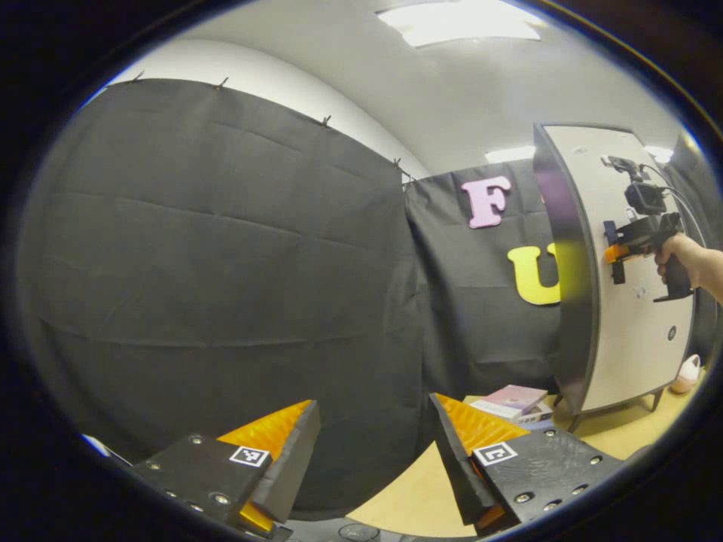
Camera distance of the spot at pixel (293, 196)?
79.3 centimetres
In this photo, does the spot at pixel (544, 155) lie less than 34 centimetres from the point the shot was taken from?
No
depth from camera for the spot at pixel (403, 240)
131.2 centimetres
Tell me the distance from the viewpoint to the spot at pixel (482, 156).
276.0 centimetres
Find the depth of the spot at pixel (512, 178).
111.5 centimetres
The spot at pixel (243, 349) is it farther from camera than the spot at pixel (515, 211)?
No
I want to know how far the spot at pixel (243, 349) is from the spot at pixel (515, 211).
140.0 centimetres
